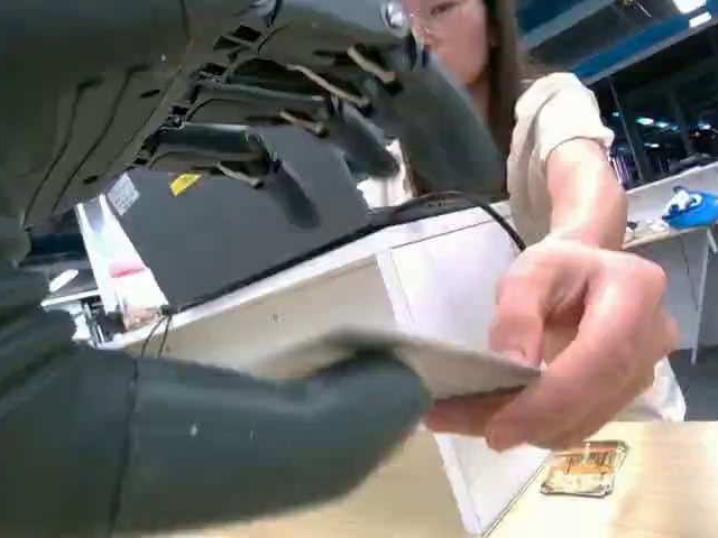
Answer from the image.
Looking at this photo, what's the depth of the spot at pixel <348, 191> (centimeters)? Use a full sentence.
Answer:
Looking through the camera, the spot at pixel <348, 191> is about 40 cm away.
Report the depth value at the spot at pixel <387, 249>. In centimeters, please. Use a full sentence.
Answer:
The spot at pixel <387, 249> has a depth from the camera of 36 cm.
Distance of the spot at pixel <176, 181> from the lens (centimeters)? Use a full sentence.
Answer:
The distance from the camera to the spot at pixel <176, 181> is 53 cm.
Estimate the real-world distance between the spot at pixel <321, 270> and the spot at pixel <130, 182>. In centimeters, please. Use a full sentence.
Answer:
The actual distance between the spot at pixel <321, 270> and the spot at pixel <130, 182> is close to 31 cm.
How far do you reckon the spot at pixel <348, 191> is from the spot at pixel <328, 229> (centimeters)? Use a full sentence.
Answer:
The actual distance between the spot at pixel <348, 191> and the spot at pixel <328, 229> is close to 4 cm.
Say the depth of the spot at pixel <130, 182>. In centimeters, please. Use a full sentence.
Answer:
The distance from the camera to the spot at pixel <130, 182> is 58 cm.
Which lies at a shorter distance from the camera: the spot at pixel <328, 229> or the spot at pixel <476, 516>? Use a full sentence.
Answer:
Weighing the spot at pixel <328, 229> against the spot at pixel <476, 516> for camera distance, the nearer is the spot at pixel <476, 516>.
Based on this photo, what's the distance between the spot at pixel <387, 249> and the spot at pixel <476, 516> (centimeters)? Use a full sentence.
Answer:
The 3D distance between the spot at pixel <387, 249> and the spot at pixel <476, 516> comes to 21 cm.
